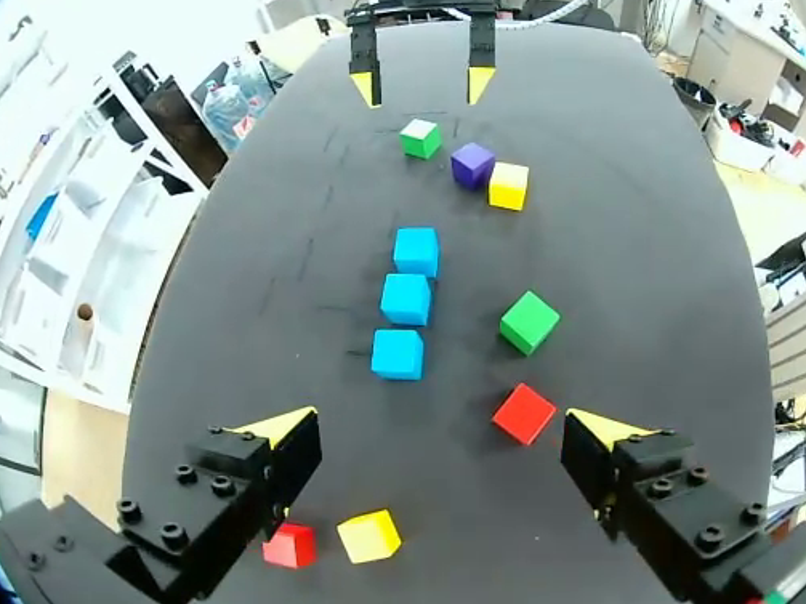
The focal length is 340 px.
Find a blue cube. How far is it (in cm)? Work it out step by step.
Position in the image: (398, 354)
Edge pixels: (372, 355), (422, 355)
Apparent size = 422 − 372 = 50 px
Actual size ≈ 3.5 cm
Depth = focal length × actual size ÷ apparent size = 340 × 3.5 ÷ 50 = 23.8 cm
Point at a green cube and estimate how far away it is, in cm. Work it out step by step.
Position in the image: (526, 324)
Edge pixels: (510, 307), (545, 338)
Apparent size = √((545 − 510)² + (338 − 307)²) = 47 px
Actual size ≈ 3.2 cm
Depth = focal length × actual size ÷ apparent size = 340 × 3.2 ÷ 47 = 23.1 cm
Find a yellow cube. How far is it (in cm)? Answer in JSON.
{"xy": [369, 535], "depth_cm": 17.4}
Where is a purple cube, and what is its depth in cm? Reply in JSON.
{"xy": [473, 162], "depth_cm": 29.6}
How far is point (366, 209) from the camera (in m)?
0.327
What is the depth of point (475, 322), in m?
0.262
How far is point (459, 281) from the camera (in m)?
0.279
